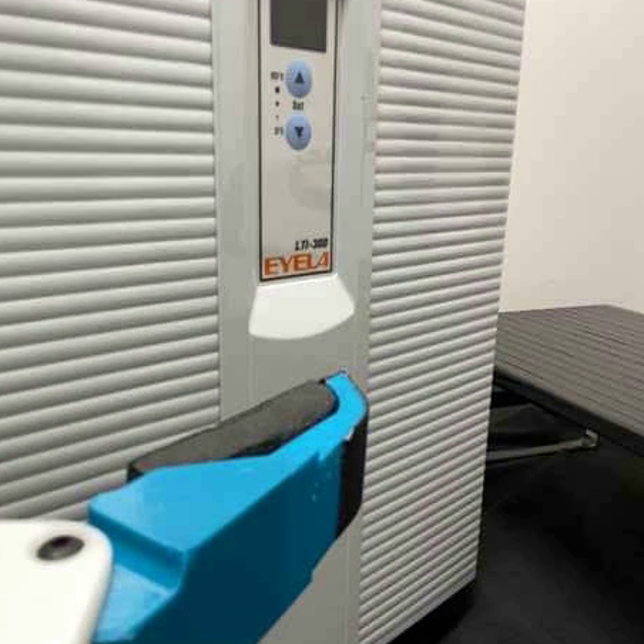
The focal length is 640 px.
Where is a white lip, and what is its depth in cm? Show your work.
Position in the image: (301, 311)
Endpoints: (295, 280), (304, 338)
Span in pixels = √((304 - 295)² + (338 - 280)²) = 59 px
Physical span ≈ 2.3 cm
Depth = focal length · physical span / span in pixels = 640 · 2.3 / 59 = 24.9 cm
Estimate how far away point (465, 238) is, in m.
0.305
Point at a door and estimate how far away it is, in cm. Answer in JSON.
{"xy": [17, 251], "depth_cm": 18.3}
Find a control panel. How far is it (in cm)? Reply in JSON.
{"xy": [297, 165], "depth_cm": 23.8}
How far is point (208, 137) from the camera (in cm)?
21.3
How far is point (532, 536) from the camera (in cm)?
45.3
